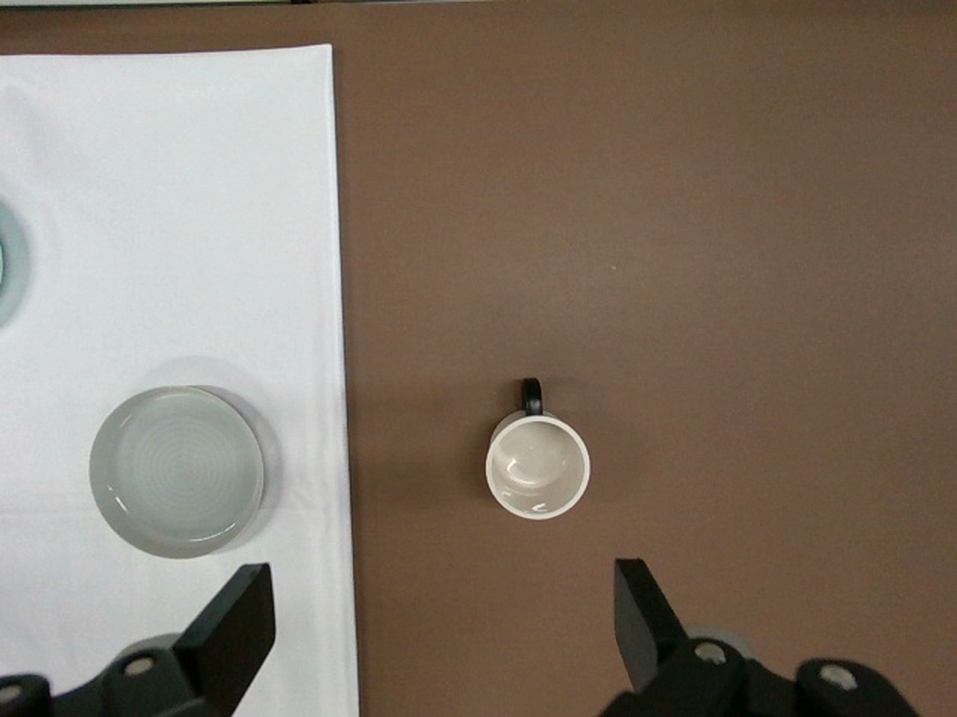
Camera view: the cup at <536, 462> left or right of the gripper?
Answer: right
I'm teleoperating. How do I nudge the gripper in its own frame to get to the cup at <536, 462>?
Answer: 69 mm right, then 93 mm down, then 418 mm forward
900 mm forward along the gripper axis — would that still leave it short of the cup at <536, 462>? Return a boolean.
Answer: false
